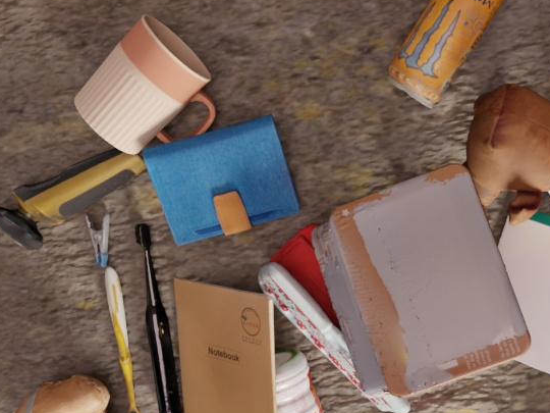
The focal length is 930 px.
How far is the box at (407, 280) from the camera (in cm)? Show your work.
Opposite edges: (382, 189), (451, 382)
Real span ≈ 18.4 cm
Span in pixels = √((451 - 382)² + (382 - 189)²) = 205 px
Distance = focal length × real span / span in pixels = 930 × 18.4 / 205 = 83.5 cm
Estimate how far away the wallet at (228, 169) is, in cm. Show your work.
Opposite edges: (158, 198), (287, 162)
Real span ≈ 13.1 cm
Span in pixels = √((287 - 158)² + (198 - 162)²) = 134 px
Distance = focal length × real span / span in pixels = 930 × 13.1 / 134 = 90.9 cm
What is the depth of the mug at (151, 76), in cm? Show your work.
Opposite edges: (182, 40), (99, 137)
Real span ≈ 12.3 cm
Span in pixels = √((182 - 99)² + (137 - 40)²) = 128 px
Distance = focal length × real span / span in pixels = 930 × 12.3 / 128 = 89.4 cm
